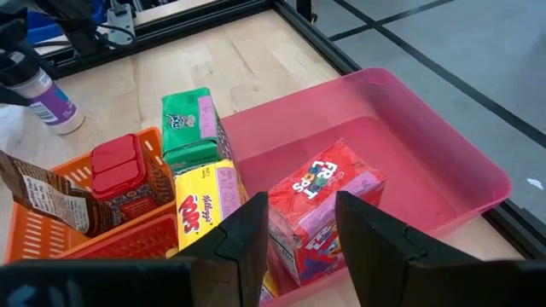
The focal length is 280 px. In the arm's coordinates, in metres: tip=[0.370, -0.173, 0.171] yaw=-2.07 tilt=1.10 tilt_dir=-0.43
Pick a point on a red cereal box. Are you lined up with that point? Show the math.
Red cereal box: pixel (324, 205)
Going straight down, the gripper lands at: (310, 283)
Offset right in the picture ≈ 0.012 m
Offset up in the picture ≈ 0.022 m
Picture right, in the arm's axes = (cos(yaw), sin(yaw)) = (cos(-2.07), sin(-2.07)) = (-0.479, -0.878)
Picture up, in the arm's axes = (-sin(yaw), cos(yaw)) = (0.878, -0.479)
Move = offset right × picture right + offset up × picture up = 0.012 × (-0.479, -0.878) + 0.022 × (0.878, -0.479) = (0.014, -0.021) m
Target = tip + move = (0.370, -0.173) + (0.014, -0.021) = (0.384, -0.194) m
Distance to move = √(0.014² + (-0.021)²) = 0.025 m
Lined up (within 0.02 m)? 0.025 ≥ 0.02, so no
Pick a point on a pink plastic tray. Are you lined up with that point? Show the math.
Pink plastic tray: pixel (444, 162)
Going straight down, the gripper lands at: (310, 283)
Offset right in the picture ≈ 0.139 m
Offset up in the picture ≈ 0.118 m
Picture right, in the arm's axes = (cos(yaw), sin(yaw)) = (cos(-2.07), sin(-2.07)) = (-0.479, -0.878)
Picture up, in the arm's axes = (-sin(yaw), cos(yaw)) = (0.878, -0.479)
Move = offset right × picture right + offset up × picture up = 0.139 × (-0.479, -0.878) + 0.118 × (0.878, -0.479) = (0.037, -0.179) m
Target = tip + move = (0.370, -0.173) + (0.037, -0.179) = (0.407, -0.352) m
Distance to move = √(0.037² + (-0.179)²) = 0.183 m
Lined up (within 0.02 m)? 0.183 ≥ 0.02, so no
